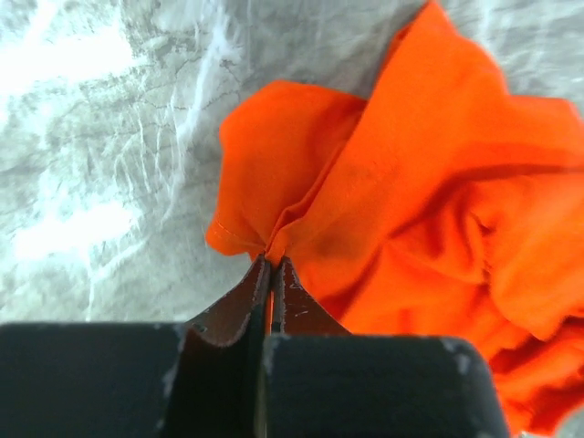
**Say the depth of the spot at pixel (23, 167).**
132 mm

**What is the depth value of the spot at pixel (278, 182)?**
148 mm

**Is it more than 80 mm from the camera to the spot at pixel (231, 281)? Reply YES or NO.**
YES

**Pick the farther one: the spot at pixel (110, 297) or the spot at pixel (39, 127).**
the spot at pixel (110, 297)

